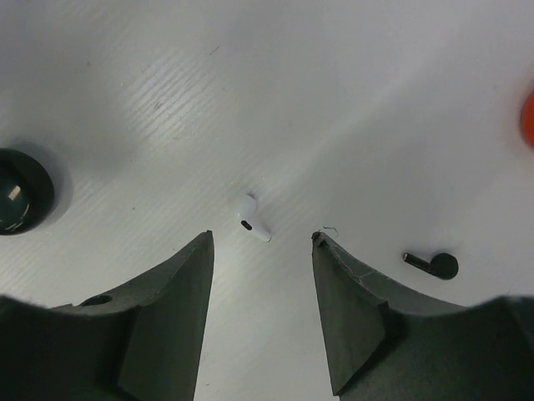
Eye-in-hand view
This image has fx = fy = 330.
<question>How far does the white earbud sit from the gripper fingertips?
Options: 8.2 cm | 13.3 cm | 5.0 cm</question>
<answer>5.0 cm</answer>
